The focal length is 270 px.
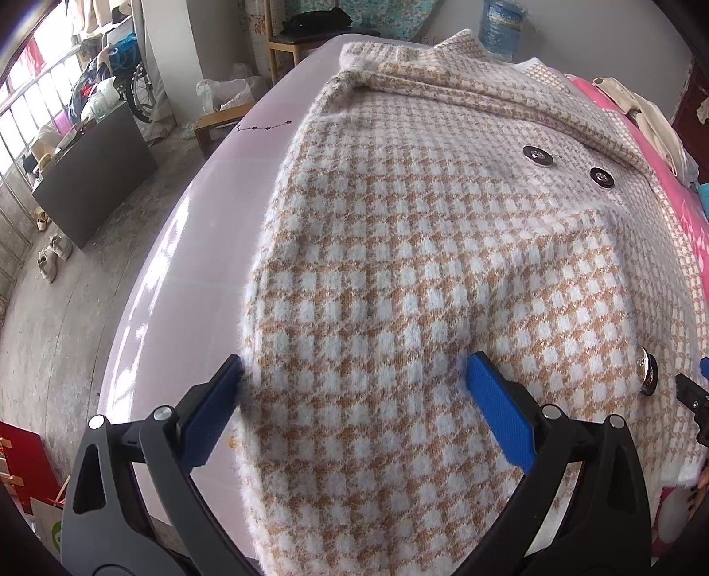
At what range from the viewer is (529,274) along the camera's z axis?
0.360 feet

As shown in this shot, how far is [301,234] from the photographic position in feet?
0.41

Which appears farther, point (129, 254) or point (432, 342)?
point (129, 254)

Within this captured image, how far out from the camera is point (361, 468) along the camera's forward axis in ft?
0.27

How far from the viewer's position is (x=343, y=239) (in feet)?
0.41

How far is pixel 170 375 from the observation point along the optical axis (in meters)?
0.11

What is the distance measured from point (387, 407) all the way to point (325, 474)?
35 mm

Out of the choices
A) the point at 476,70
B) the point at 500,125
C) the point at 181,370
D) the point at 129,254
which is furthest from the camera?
the point at 129,254

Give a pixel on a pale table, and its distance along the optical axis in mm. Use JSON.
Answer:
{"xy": [177, 275], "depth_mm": 135}

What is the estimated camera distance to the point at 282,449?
8.4 cm

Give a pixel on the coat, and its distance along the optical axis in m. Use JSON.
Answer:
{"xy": [399, 248], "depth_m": 0.122}

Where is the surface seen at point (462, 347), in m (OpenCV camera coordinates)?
(0.043, 0.026, 0.103)

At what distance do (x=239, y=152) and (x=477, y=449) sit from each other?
239mm

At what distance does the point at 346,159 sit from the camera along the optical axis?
14.8cm

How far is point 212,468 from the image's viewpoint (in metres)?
0.09

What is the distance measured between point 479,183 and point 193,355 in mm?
182

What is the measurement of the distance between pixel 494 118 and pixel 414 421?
261 millimetres

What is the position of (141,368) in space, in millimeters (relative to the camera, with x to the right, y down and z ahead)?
(-119, 47, 110)

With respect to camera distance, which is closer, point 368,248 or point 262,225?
point 368,248
